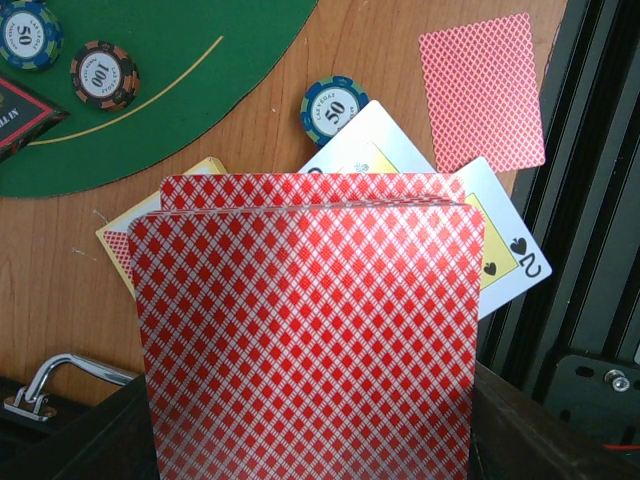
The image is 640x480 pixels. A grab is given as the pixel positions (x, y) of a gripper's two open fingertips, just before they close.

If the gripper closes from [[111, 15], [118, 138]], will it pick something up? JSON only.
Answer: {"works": true}

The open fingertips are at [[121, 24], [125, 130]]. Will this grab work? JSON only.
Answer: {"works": true}

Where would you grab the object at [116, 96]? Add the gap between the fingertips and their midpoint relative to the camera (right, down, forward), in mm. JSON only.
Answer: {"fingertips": [[95, 124], [123, 30]], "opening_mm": 62, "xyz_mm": [-132, -105, 248]}

